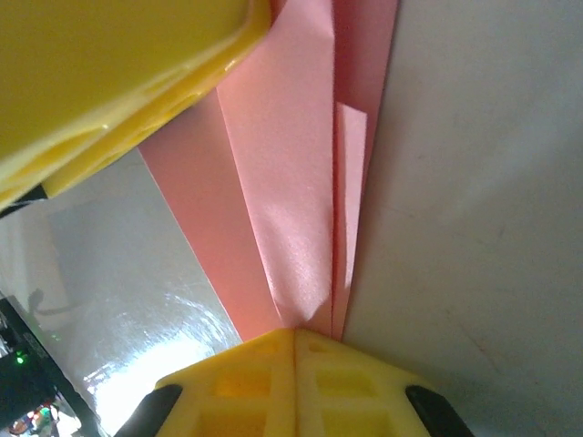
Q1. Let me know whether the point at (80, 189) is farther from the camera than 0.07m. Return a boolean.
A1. True

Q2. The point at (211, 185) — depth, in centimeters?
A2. ~9.2cm.

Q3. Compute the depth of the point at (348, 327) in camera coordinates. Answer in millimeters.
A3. ~82mm.

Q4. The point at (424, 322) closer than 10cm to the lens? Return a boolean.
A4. True

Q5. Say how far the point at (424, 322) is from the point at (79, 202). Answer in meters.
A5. ~0.155m.

